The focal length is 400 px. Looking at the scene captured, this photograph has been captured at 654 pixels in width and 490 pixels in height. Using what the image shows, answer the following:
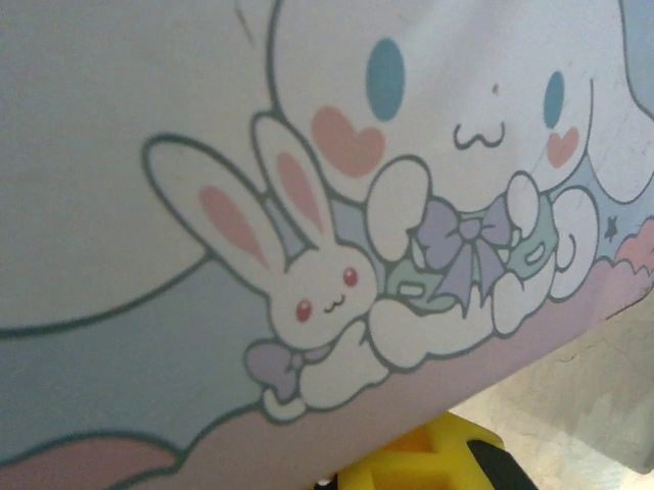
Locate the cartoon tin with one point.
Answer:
(204,152)

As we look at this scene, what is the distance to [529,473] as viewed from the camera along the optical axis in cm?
26.5

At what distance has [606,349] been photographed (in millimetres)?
301

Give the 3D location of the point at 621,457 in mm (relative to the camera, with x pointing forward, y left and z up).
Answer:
(375, -284, -200)

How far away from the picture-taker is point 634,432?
38.0cm

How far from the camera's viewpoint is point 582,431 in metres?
0.31

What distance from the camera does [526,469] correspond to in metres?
0.26

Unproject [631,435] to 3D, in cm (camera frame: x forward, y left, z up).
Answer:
(37.8, -29.5, -18.0)

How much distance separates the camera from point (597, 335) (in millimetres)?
285

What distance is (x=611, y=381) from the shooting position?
32.0 centimetres

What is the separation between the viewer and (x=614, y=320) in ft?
0.98
